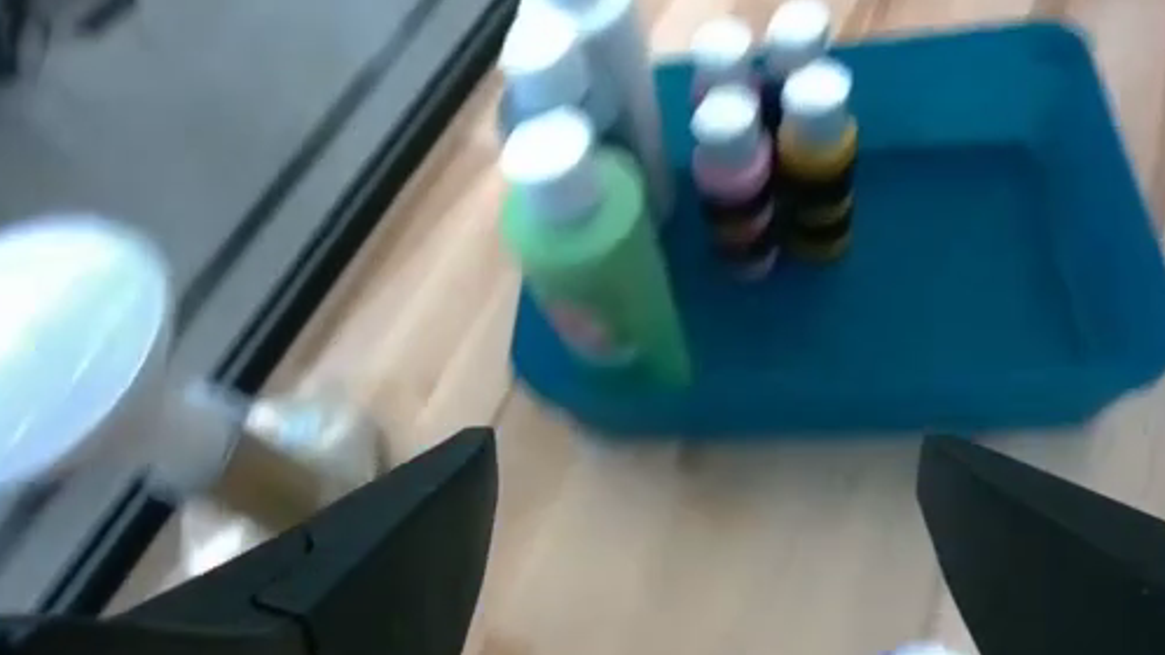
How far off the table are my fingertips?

~22.0cm.

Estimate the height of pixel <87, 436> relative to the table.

~15.9cm.

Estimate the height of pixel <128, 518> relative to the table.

~2.0cm.

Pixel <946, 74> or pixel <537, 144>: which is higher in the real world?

Pixel <537, 144>.

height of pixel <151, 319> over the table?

~16.0cm.

